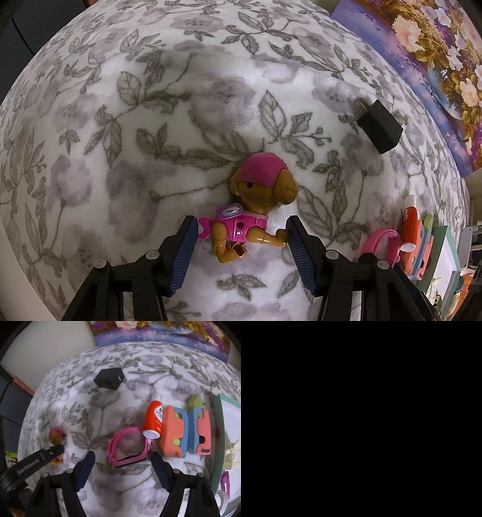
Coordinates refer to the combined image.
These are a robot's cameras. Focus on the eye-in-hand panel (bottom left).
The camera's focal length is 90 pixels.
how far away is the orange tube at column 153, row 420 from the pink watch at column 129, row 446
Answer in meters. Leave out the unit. 0.05
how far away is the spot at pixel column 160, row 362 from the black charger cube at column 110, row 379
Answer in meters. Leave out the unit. 0.13
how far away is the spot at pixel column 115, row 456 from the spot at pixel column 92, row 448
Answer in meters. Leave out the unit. 0.05
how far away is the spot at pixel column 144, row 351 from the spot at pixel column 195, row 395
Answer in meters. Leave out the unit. 0.20
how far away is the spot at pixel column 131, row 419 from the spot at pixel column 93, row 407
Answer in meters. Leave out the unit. 0.08
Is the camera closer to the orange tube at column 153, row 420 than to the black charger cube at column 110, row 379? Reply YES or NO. YES
